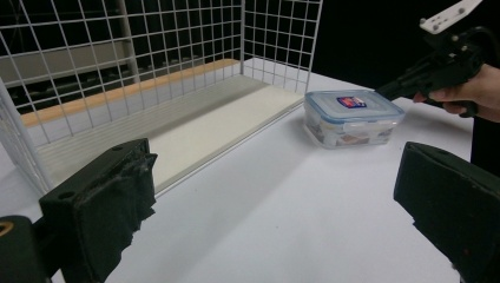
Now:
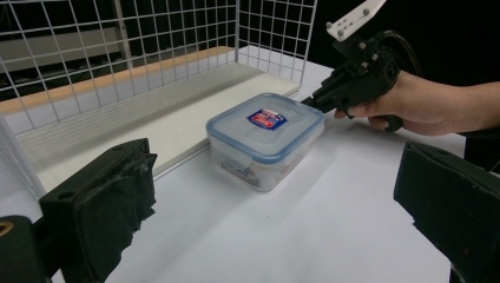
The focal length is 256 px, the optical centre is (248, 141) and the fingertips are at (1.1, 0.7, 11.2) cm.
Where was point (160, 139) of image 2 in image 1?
[170, 152]
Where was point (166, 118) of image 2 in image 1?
[175, 131]
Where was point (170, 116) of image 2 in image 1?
[179, 128]
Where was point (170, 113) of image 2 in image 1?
[179, 126]
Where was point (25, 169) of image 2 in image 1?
[46, 182]
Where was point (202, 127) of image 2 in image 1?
[210, 140]
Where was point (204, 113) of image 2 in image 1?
[212, 126]
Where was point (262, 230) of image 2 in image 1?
[272, 239]
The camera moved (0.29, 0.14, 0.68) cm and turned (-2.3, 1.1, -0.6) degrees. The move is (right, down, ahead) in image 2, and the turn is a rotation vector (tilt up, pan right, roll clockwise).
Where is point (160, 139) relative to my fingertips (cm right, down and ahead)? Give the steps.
In image 1: (170, 152)
Lens distortion: small
Corrected for the turn = (170, 152) rotated by (2.3, -1.1, 0.6) degrees = (165, 141)
Disparity in x = 165 - 160 = 5 px, too small to triangulate
Depth ~ 29.8 cm
Right of the camera = (x - centre x) * depth / focal length = (160 - 248) * 29.8 / 256 = -10.2 cm
Down from the camera = (y - centre y) * depth / focal length = (139 - 141) * 29.8 / 256 = -0.2 cm
From the fingertips = (right, down, depth) - fingertips = (-10.2, -0.2, 29.8) - (1.1, 0.7, 11.2) = (-11.3, -0.9, 18.6) cm
Would closing now pinch that exact spot? no
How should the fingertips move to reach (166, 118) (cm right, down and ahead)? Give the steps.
In image 1: (175, 131)
Lens distortion: small
Corrected for the turn = (175, 131) rotated by (2.3, -1.1, 0.6) degrees = (170, 120)
Disparity in x = 170 - 166 = 4 px, too small to triangulate
Depth ~ 33.6 cm
Right of the camera = (x - centre x) * depth / focal length = (166 - 248) * 33.6 / 256 = -10.8 cm
Down from the camera = (y - centre y) * depth / focal length = (118 - 141) * 33.6 / 256 = -3.0 cm
From the fingertips = (right, down, depth) - fingertips = (-10.8, -3.0, 33.6) - (1.1, 0.7, 11.2) = (-11.9, -3.7, 22.4) cm
Would closing now pinch that exact spot? no
